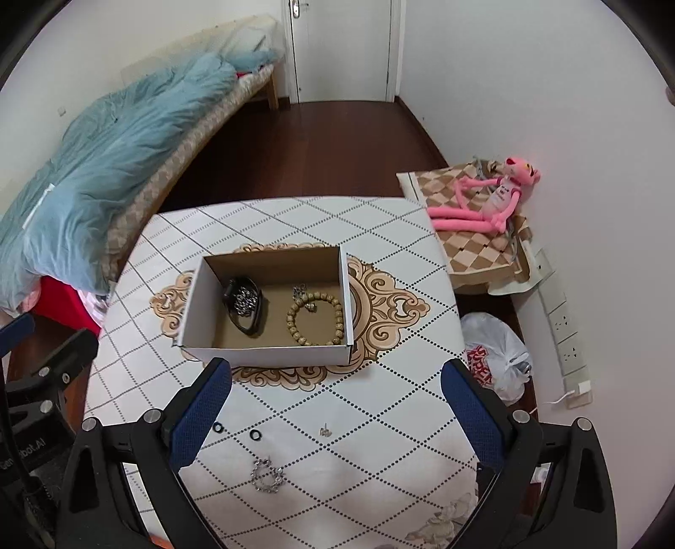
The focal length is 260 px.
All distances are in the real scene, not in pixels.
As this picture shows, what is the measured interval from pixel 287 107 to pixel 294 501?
2481 millimetres

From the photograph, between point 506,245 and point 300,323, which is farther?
point 506,245

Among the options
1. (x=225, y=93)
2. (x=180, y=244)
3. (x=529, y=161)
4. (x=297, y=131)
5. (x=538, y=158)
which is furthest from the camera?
(x=297, y=131)

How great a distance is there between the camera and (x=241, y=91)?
102.7cm

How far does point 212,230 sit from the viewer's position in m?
0.416

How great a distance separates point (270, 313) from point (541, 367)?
741 mm

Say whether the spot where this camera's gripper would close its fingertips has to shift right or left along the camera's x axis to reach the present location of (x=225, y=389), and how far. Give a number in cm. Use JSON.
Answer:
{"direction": "left", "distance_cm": 4.7}

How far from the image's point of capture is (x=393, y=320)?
32.1 cm

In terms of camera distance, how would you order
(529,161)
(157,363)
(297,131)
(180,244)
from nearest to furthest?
(157,363) < (180,244) < (529,161) < (297,131)

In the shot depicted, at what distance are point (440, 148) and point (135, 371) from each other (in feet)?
5.150

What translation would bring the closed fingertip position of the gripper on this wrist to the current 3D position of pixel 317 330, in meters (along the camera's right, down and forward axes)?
(-0.024, 0.015, 0.185)

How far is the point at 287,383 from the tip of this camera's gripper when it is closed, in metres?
0.178

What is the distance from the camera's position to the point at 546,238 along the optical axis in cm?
53.7

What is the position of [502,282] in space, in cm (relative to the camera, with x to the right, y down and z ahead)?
(47.2, -1.3, 62.8)

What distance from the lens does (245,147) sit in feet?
4.769

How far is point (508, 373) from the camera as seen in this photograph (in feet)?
1.721

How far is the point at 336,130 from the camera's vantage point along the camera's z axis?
1.536 meters

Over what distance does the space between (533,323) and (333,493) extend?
2.378 feet

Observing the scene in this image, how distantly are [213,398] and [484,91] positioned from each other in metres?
1.166

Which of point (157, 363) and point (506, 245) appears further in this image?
point (506, 245)

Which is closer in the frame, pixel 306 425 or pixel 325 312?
pixel 306 425

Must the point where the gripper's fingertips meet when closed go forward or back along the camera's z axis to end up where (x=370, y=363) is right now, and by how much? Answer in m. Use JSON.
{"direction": "forward", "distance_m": 0.163}

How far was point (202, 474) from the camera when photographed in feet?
0.708

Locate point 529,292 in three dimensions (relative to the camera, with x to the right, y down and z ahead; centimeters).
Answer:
(59.1, 1.7, 63.5)

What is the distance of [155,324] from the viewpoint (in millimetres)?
320

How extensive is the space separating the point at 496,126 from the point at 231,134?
174.4 cm

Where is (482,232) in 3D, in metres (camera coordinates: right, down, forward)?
(0.452, -0.167, 0.697)
